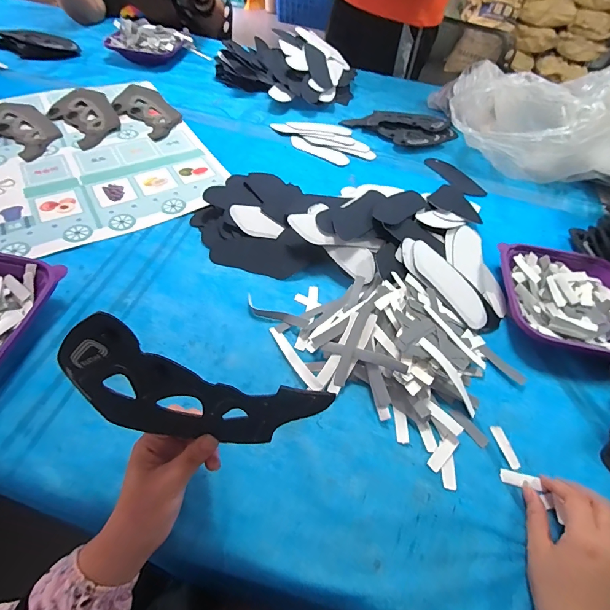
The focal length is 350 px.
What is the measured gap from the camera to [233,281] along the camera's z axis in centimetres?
50.3

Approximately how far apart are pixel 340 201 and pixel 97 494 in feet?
1.585

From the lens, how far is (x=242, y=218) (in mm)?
540

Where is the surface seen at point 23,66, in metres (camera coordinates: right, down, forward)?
(-0.634, -0.539, 0.791)

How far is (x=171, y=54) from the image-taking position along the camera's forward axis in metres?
0.873

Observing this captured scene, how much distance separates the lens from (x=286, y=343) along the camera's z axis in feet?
1.448

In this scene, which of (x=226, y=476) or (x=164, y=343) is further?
(x=164, y=343)

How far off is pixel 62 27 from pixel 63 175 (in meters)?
0.620

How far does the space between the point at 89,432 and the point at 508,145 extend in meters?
0.801

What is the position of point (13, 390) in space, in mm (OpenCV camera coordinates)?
(-304, 89, 366)

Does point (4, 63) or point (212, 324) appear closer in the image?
point (212, 324)

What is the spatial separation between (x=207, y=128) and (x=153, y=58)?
32.9cm

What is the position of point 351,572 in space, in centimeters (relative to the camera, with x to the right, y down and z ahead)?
(4.0, 23.2, 30.7)

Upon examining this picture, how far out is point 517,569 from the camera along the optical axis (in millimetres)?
318

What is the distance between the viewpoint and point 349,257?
1.695 feet

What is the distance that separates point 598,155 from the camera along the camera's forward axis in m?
0.638

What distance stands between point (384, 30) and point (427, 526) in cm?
122.3

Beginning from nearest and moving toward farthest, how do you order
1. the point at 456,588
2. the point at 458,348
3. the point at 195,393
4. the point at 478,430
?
1. the point at 195,393
2. the point at 456,588
3. the point at 478,430
4. the point at 458,348

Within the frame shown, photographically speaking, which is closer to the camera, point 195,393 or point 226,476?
point 195,393

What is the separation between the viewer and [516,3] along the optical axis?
207.7cm

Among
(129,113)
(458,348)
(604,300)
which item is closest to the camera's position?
(458,348)

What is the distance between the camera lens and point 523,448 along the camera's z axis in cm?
39.4

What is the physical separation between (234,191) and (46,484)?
1.453ft
